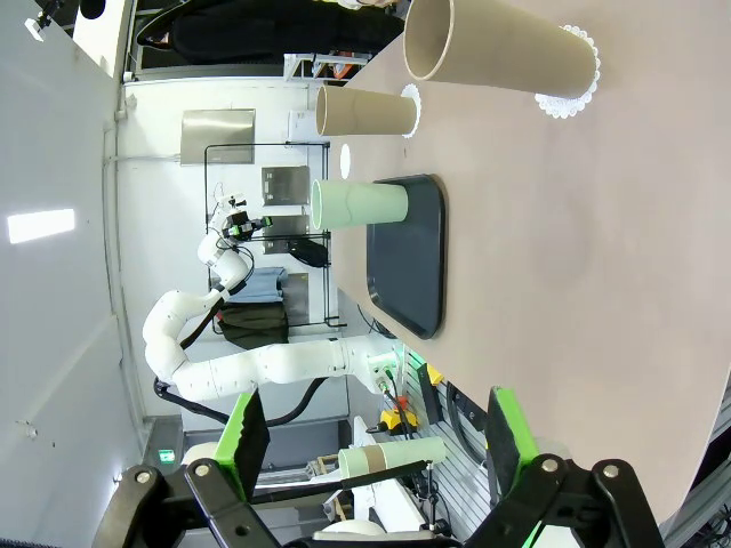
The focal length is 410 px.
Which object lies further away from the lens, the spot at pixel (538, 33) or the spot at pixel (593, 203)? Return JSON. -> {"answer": "spot at pixel (593, 203)"}
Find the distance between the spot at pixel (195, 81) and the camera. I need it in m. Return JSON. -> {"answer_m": 3.79}
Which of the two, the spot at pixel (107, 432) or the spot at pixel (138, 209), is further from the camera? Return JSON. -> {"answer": "spot at pixel (138, 209)"}
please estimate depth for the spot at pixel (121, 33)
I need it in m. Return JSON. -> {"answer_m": 3.20}
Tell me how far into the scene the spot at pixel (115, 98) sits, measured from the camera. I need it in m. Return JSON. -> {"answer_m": 3.49}
